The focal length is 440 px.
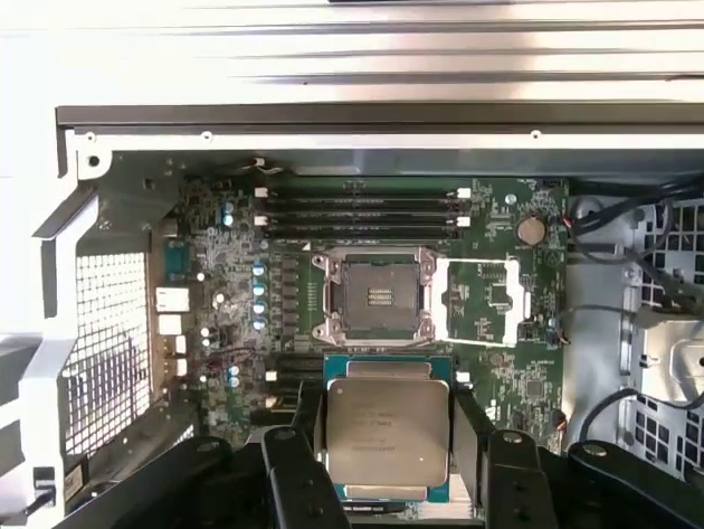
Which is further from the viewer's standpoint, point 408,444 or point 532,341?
point 532,341

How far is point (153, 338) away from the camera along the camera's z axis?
1.021ft

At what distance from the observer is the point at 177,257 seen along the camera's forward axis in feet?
1.097

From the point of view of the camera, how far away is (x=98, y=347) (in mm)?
249

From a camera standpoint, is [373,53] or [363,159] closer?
[373,53]

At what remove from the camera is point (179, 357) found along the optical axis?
1.081 ft

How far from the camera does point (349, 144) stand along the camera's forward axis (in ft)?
0.612

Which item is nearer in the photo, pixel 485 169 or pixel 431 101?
pixel 431 101

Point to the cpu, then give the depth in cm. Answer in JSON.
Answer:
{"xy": [386, 430], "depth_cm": 15.2}

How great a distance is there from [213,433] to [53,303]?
187 mm

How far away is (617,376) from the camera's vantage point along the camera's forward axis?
359 millimetres

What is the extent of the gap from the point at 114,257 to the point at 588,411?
0.374m

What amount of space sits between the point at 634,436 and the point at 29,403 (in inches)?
16.21

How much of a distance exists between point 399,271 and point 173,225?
0.553 ft

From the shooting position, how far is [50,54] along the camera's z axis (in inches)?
7.27

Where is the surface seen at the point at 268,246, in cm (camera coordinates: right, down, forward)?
(-6.4, -1.4, 33.9)

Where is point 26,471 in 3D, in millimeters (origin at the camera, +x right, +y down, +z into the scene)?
(-147, 93, 196)

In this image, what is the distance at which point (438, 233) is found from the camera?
1.099 feet
